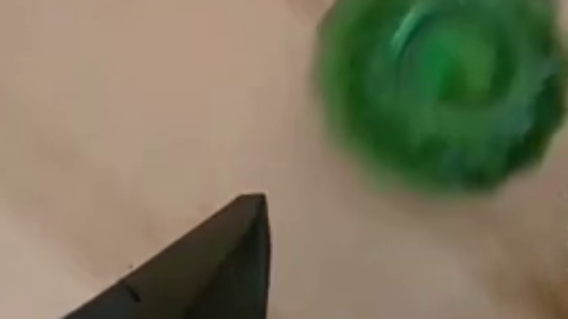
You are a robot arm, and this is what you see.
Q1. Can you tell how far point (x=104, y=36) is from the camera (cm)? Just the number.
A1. 23.2

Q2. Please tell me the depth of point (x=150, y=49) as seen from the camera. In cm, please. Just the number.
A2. 22.9

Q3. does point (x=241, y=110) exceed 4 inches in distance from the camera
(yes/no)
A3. yes

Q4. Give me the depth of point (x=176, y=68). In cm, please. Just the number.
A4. 22.9

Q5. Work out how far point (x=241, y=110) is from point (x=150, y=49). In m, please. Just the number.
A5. 0.036

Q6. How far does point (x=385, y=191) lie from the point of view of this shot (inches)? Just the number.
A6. 8.8

